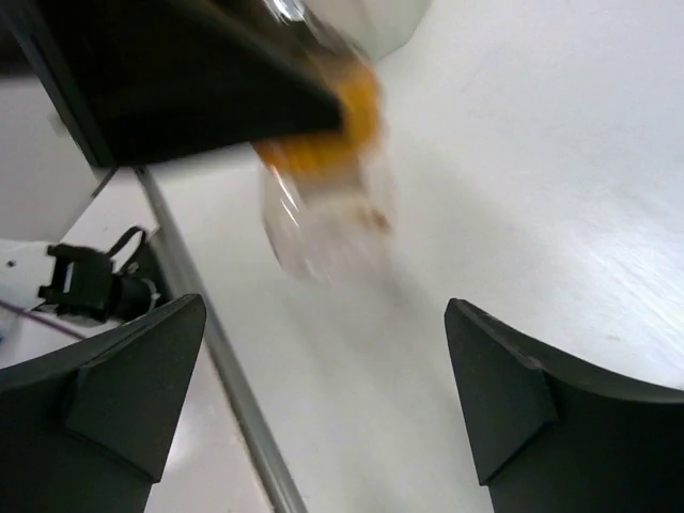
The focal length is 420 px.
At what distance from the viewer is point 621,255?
0.316m

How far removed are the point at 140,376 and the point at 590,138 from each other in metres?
0.386

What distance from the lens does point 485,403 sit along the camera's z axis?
10.9 centimetres

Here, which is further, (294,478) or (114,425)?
(294,478)

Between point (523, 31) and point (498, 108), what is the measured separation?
0.289 feet

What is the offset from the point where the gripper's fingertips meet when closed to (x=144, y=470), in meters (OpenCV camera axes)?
(-0.044, 0.037, -0.043)

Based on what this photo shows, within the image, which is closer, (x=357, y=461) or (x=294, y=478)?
(x=357, y=461)

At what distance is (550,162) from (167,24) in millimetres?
334

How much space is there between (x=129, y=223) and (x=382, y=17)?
1.617 feet

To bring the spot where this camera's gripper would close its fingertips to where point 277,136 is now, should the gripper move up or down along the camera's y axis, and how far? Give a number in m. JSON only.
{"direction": "up", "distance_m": 0.063}

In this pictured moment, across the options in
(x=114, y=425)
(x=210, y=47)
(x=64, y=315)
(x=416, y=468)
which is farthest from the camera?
(x=64, y=315)

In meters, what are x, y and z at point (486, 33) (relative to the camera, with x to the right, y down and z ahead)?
(0.153, -0.243, 0.438)

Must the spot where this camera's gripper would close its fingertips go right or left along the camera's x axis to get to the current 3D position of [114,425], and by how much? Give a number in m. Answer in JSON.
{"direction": "left", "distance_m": 0.044}

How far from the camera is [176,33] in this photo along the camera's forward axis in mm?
133

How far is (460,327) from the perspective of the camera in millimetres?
132

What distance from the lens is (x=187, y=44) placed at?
0.136 m

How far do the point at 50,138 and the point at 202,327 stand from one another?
2.312 ft

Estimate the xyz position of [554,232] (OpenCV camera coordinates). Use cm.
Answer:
(17.6, -2.5, 34.6)

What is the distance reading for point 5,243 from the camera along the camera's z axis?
44.6cm

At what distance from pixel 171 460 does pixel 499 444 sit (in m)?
0.490

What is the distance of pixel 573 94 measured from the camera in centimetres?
37.2

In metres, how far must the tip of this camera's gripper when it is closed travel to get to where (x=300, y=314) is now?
0.309

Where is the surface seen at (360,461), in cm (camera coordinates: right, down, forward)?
(1.6, 17.7, 37.2)

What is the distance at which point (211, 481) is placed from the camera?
445mm

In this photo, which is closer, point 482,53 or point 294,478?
point 294,478

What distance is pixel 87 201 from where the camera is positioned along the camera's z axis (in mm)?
766

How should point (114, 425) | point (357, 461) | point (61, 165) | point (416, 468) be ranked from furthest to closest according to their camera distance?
point (61, 165), point (357, 461), point (416, 468), point (114, 425)
